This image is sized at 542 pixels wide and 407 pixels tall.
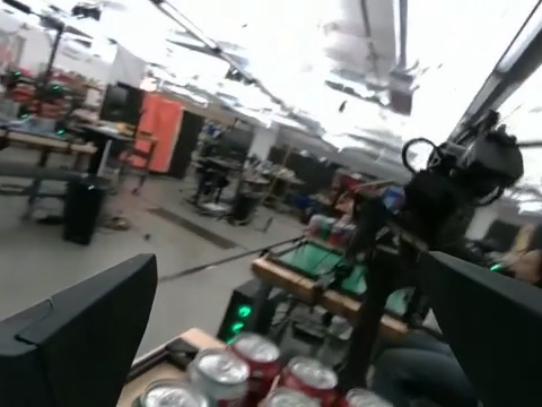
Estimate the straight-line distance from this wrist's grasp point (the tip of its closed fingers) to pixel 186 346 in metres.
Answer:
0.835

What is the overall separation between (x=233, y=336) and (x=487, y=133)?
2.135 meters

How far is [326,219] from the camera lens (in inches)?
89.62

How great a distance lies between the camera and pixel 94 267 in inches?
120.50

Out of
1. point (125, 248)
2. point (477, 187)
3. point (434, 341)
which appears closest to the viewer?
point (477, 187)

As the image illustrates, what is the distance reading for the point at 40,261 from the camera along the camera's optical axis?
9.198 ft

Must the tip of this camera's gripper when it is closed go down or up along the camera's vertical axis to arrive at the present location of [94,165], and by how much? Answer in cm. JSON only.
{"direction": "up", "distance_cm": 44.7}

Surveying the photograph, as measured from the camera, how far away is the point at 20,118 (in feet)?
10.927

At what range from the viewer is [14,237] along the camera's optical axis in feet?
9.940

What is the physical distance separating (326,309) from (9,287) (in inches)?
81.32

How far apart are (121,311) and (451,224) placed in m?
0.463

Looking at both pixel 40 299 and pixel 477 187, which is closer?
pixel 477 187

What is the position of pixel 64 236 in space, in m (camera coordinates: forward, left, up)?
(3.422, 1.975, -0.320)

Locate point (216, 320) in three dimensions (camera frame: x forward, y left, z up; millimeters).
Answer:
(2956, 448, -953)

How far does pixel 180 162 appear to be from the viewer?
6.295 m

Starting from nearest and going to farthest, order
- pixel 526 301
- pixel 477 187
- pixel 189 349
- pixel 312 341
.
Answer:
pixel 526 301
pixel 477 187
pixel 189 349
pixel 312 341

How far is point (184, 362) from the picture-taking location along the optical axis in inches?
31.43

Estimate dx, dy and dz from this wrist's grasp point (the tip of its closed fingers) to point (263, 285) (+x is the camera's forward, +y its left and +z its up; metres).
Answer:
(1.867, 0.048, -0.423)

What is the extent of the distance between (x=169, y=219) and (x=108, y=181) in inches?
65.15

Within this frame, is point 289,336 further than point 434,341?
Yes

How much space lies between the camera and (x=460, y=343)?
0.091 metres

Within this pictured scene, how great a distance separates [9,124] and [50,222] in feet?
3.459

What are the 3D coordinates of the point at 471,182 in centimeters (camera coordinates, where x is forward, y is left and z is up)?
(46.1, -25.0, 2.6)

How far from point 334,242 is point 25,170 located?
2.852 meters

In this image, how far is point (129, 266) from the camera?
3.63 inches

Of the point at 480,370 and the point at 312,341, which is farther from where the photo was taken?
the point at 312,341

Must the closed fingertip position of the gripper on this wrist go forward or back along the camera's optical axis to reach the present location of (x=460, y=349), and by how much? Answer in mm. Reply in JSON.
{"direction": "back", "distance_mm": 19}
